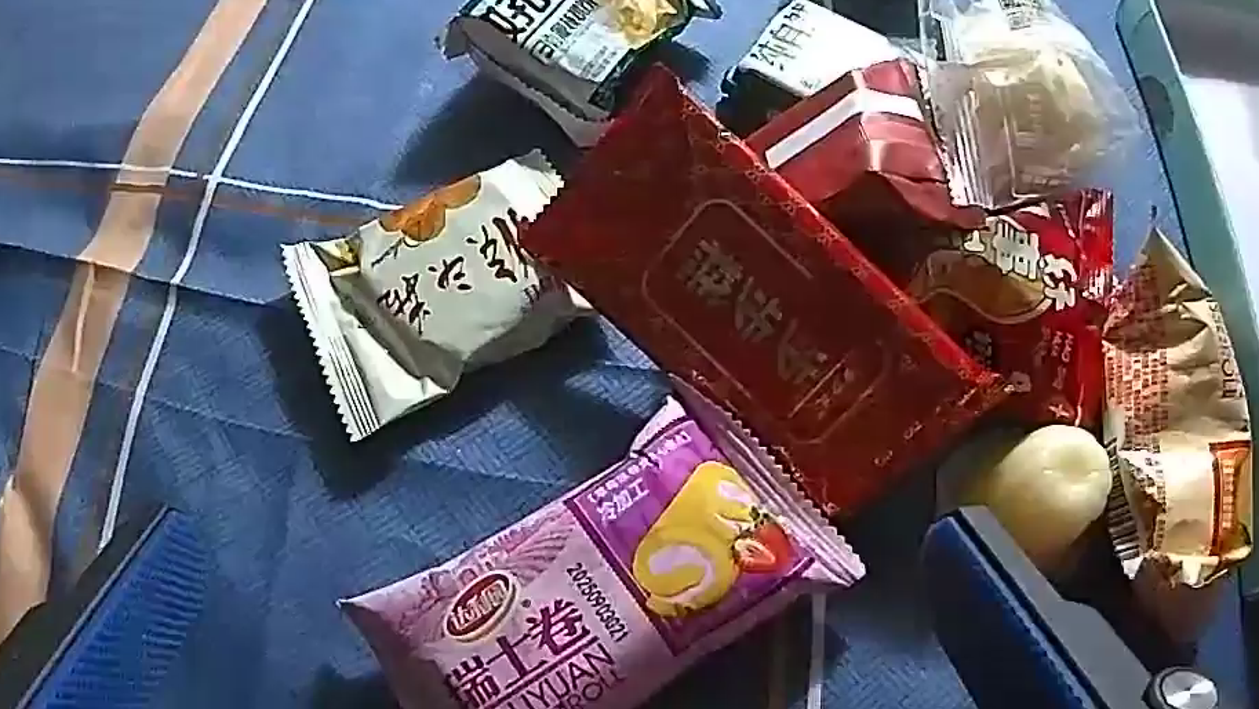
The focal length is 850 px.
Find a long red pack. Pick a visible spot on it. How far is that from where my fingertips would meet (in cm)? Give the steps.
Where the fingertips would meet: at (556, 488), depth ~ 13.1 cm
Long red pack: at (672, 226), depth ~ 20.9 cm
Ahead = object depth - fingertip depth = 20.9 - 13.1 = 7.8 cm
Right of the fingertips ~ 2.9 cm
Down from the fingertips ~ -4.5 cm
Total distance = sqrt(ahead**2 + right**2 + down**2) = sqrt(7.8**2 + 2.9**2 + (-4.5)**2) = 9.5 cm
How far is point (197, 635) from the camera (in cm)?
20.3
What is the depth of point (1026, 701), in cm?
7.5
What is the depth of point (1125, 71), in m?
0.270
